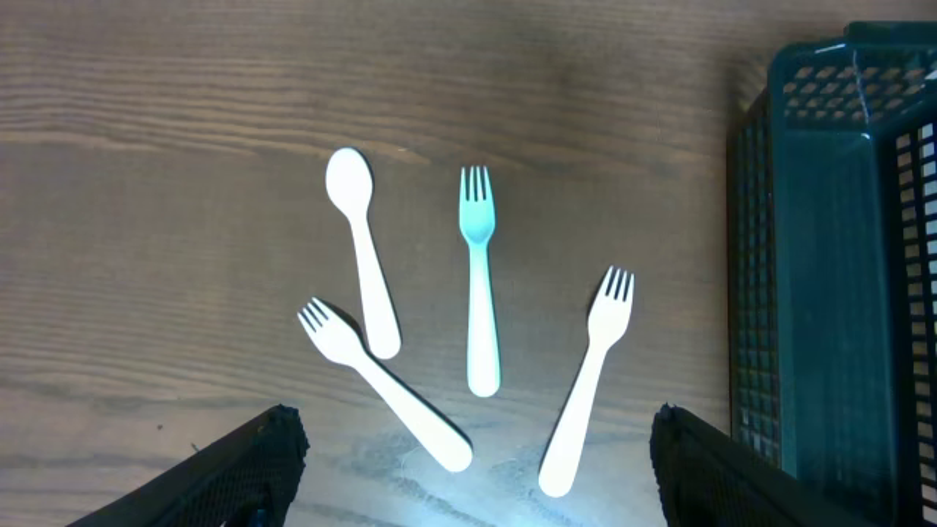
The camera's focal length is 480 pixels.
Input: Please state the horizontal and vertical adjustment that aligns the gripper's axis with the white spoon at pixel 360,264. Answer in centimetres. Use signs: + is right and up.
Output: (-8.1, -8.1)
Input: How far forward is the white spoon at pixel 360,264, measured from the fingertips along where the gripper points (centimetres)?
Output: 24.1
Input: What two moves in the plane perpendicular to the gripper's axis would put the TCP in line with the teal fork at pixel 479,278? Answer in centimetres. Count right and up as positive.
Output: (0.5, -8.6)
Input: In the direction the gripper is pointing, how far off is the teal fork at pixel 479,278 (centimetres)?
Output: 22.9
